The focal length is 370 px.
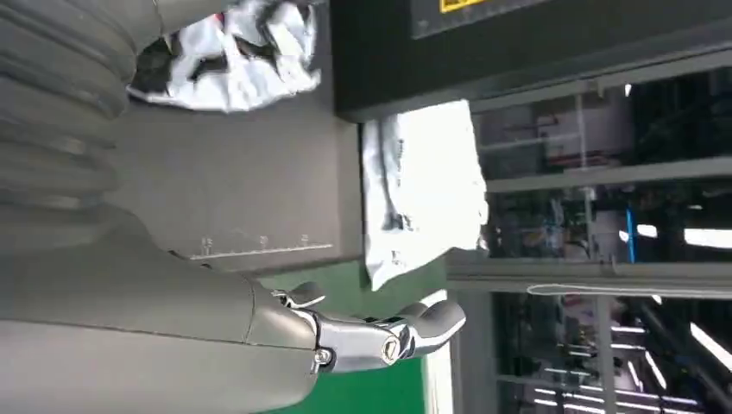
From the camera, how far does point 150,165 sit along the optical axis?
21.1 centimetres

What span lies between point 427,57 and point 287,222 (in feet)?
0.62

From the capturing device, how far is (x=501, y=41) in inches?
11.68

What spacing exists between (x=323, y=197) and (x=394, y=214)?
14.0 cm

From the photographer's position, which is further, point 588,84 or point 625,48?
point 588,84

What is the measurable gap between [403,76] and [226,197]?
192 millimetres

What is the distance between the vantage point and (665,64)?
2094mm

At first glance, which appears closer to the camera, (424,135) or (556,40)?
(556,40)

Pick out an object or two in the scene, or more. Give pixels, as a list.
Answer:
- parcel (233, 52)

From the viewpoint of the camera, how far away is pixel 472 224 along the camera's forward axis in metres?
0.60

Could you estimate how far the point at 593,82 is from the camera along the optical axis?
2198 millimetres

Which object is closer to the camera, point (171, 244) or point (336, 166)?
point (171, 244)

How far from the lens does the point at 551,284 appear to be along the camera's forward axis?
220.3 centimetres

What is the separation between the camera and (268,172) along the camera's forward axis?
0.961ft

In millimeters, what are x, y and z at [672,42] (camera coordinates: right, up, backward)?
(207, 113, -250)

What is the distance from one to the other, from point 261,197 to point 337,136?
12.9 cm

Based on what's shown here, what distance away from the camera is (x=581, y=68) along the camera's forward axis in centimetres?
28.6

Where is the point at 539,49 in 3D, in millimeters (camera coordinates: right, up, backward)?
(131, 122, -282)
